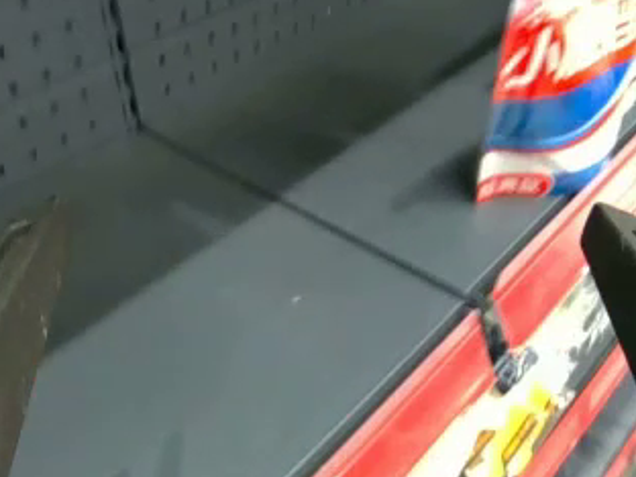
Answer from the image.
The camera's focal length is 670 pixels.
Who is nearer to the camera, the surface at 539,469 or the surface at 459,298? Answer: Should be the surface at 459,298.
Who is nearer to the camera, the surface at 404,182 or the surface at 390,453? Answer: Should be the surface at 390,453.
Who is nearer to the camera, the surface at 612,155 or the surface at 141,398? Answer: Should be the surface at 141,398.
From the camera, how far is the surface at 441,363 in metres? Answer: Around 0.347m.
